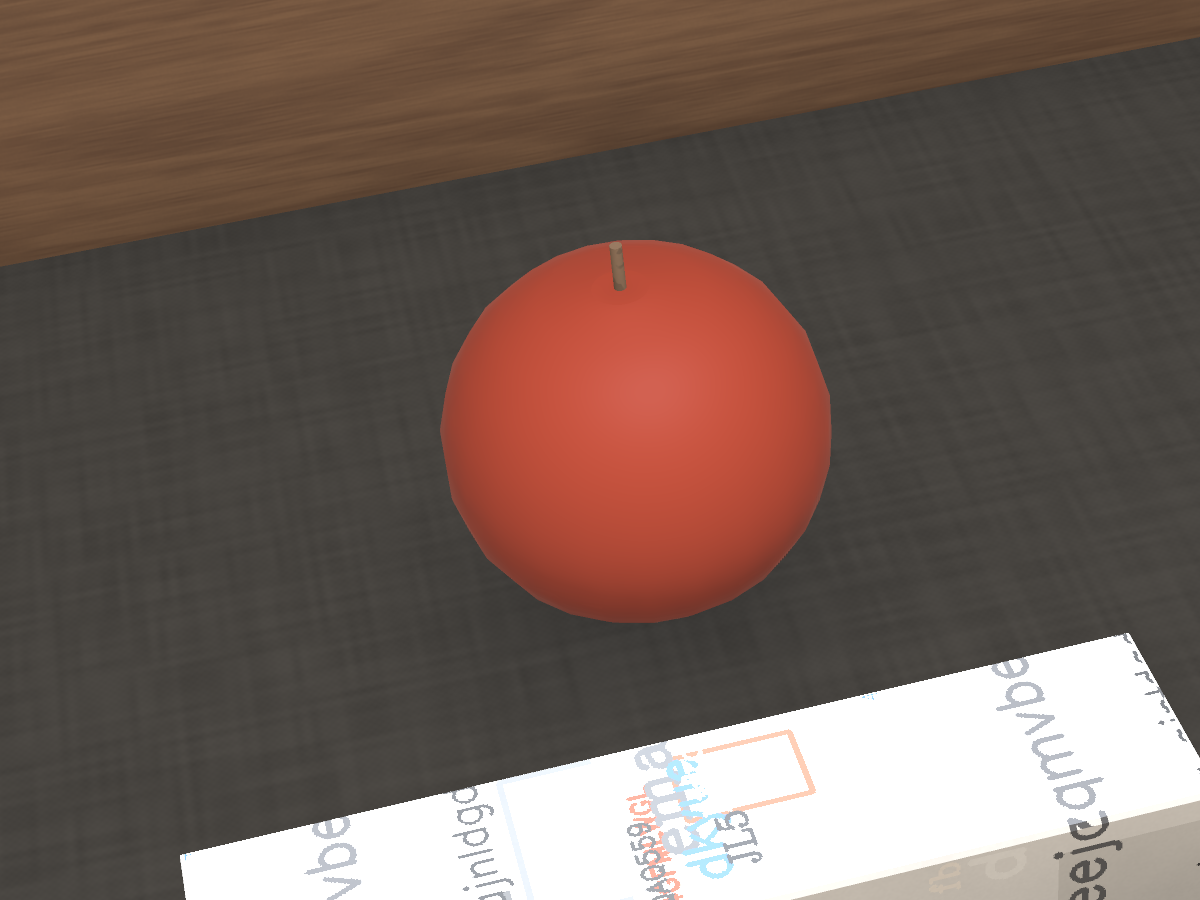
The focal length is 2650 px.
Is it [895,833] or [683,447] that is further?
[683,447]

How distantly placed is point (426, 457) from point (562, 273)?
89 mm

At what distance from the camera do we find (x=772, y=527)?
52.5cm

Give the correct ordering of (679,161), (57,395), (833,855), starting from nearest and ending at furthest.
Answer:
(833,855)
(57,395)
(679,161)

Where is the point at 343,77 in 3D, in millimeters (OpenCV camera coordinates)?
(-65, -95, 675)

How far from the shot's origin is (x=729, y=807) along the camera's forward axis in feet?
1.524

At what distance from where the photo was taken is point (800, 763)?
0.471 meters

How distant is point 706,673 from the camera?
54.5cm

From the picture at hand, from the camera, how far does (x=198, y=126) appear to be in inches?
26.59

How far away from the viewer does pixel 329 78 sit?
674 mm

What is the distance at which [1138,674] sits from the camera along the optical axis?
1.574 ft

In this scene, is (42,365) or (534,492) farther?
(42,365)

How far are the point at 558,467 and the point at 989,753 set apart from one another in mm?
102

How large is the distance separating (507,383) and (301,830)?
0.331 feet

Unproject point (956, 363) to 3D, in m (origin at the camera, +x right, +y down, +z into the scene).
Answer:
(0.083, -0.020, 0.615)

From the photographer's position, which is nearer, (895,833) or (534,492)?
(895,833)

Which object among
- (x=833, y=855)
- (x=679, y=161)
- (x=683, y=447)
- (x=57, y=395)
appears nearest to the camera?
(x=833, y=855)

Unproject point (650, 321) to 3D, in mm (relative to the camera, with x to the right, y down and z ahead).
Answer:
(10, -25, 517)

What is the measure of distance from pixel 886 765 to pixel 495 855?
71 mm

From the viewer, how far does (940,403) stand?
1.981ft

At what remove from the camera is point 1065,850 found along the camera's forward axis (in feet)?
1.499

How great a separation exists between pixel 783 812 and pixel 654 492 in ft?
0.249

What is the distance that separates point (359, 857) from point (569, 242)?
0.240 meters
